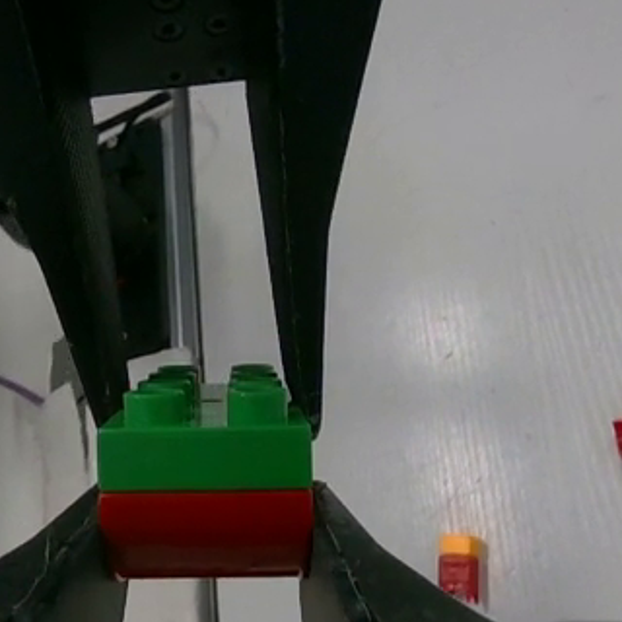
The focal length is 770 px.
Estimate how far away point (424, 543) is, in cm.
40.6
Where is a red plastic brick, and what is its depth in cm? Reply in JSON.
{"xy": [203, 529], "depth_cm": 11.6}
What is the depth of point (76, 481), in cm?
56.1
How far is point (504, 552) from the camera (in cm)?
38.2
